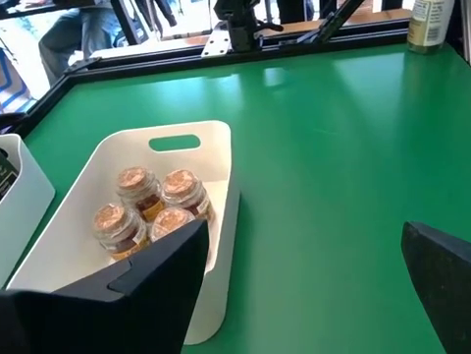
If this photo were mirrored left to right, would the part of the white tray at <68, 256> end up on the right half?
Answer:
yes
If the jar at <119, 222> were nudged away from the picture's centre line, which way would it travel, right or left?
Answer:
left
